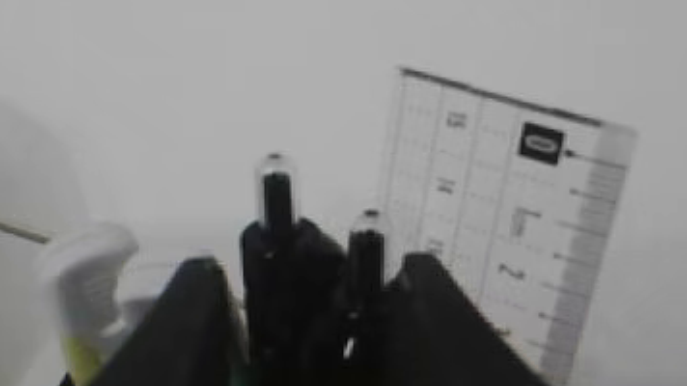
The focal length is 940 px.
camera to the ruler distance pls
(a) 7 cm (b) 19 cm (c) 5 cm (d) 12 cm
(d) 12 cm

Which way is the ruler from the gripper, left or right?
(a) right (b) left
(a) right

